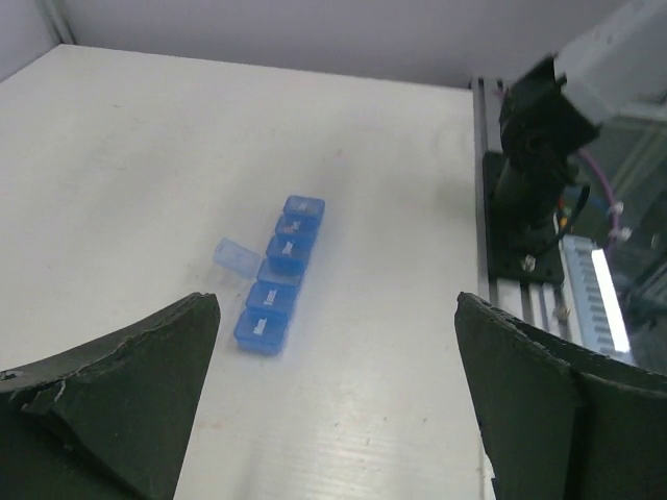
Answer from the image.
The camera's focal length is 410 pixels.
Which way is the blue organizer near 261,332 from the fingertips, left or right, and how far? Left by 6 cm.
Is the gripper going to be short of the blue organizer near 261,332 even after moving 10 cm in the direction it points? Reply YES or NO. NO.
